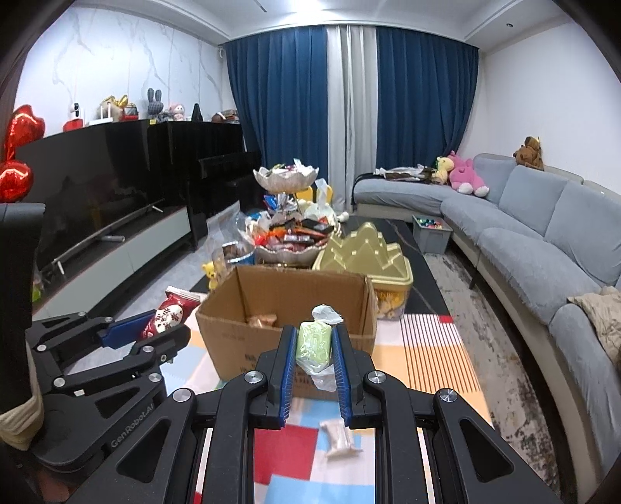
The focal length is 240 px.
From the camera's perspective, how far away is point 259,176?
0.632 metres

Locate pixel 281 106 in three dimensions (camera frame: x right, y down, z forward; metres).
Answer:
(-0.362, -1.792, 2.219)

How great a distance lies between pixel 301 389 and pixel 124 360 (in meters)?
0.274

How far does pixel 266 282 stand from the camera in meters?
0.410

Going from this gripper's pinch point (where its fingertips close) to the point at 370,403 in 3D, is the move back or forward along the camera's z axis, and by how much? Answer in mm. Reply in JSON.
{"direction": "back", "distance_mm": 60}

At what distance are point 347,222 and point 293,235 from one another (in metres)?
0.507

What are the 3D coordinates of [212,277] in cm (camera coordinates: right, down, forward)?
(-25.6, 2.7, 56.8)

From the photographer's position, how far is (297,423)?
11.64 inches

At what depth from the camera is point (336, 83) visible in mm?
2030

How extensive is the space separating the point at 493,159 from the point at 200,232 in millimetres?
3017

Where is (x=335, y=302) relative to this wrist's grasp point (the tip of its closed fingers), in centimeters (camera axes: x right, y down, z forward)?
(3.5, 2.4, 27.7)

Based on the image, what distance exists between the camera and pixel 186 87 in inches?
65.87

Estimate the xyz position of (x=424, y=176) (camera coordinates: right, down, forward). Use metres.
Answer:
(1.055, -0.866, 1.993)

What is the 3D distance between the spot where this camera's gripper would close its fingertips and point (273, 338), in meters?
0.158

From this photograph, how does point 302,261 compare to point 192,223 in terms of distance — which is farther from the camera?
point 192,223

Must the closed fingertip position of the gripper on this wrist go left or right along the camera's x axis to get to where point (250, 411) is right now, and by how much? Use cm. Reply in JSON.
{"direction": "left", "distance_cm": 2.1}

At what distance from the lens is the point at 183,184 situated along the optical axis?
1583mm

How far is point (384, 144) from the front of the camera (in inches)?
92.51

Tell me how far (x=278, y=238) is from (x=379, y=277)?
293 millimetres

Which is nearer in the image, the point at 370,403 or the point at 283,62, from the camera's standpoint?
the point at 370,403

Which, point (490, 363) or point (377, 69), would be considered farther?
point (377, 69)

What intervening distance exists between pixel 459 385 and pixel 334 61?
289.7 centimetres

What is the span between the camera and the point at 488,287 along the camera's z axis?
1226 mm

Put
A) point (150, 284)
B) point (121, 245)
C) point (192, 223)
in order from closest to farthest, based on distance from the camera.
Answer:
point (121, 245) → point (150, 284) → point (192, 223)

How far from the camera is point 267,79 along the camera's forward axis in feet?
6.863

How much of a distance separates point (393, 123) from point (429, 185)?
36.38 inches

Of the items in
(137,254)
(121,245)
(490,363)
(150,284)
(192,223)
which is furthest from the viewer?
(192,223)
